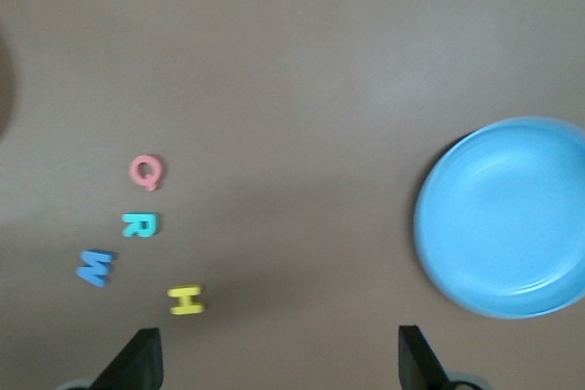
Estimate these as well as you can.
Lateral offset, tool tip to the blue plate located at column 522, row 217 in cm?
Right by 23cm.
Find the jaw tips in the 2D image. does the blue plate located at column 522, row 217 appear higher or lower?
Higher.
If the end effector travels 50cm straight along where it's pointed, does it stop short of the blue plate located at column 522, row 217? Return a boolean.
False
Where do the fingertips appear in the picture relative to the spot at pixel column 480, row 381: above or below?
Above.
